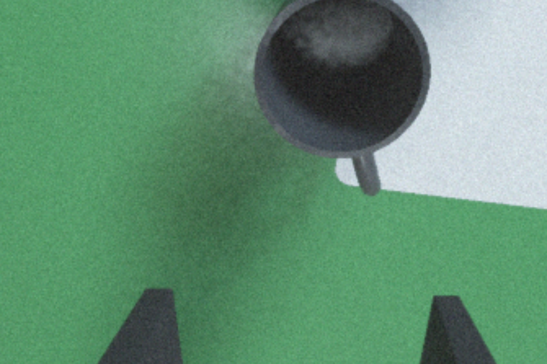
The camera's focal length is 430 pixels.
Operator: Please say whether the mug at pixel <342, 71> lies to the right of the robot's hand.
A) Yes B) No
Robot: A
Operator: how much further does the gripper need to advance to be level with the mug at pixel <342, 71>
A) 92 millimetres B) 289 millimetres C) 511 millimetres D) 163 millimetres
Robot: D
